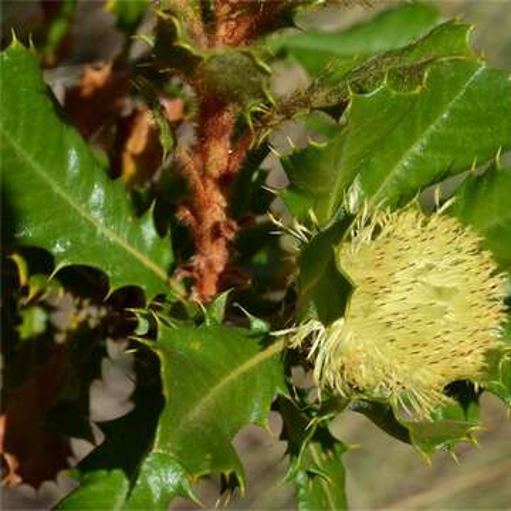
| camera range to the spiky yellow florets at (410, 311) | 27.1cm |
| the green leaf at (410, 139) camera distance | 29.6cm |
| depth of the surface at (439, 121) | 29.5cm |
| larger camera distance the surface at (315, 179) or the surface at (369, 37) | The surface at (369, 37) |
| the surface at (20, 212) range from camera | 28.1cm |
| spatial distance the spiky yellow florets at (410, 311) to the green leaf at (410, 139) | 4.2cm |
